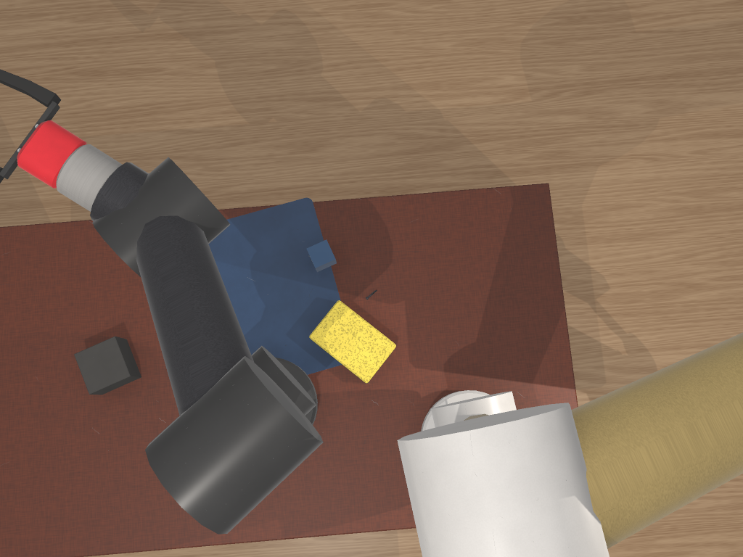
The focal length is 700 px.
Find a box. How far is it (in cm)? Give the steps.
Pixel: (107, 365)
Endpoints: (98, 344), (116, 387)
Size in the image = √((116 - 98)² + (387 - 344)²) = 47 px
True size ≈ 6.9 cm
Distance = focal length × true size / size in the image = 700 × 6.9 / 47 = 102.8 cm
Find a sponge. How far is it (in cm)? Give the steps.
Pixel: (352, 341)
Endpoints: (324, 318), (381, 364)
Size in the image = √((381 - 324)² + (364 - 318)²) = 73 px
True size ≈ 11.0 cm
Distance = focal length × true size / size in the image = 700 × 11.0 / 73 = 105.5 cm
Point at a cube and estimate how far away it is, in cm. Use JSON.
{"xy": [321, 255], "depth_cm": 105.8}
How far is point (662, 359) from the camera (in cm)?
168.9
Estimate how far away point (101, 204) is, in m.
0.790
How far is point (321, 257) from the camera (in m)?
1.058
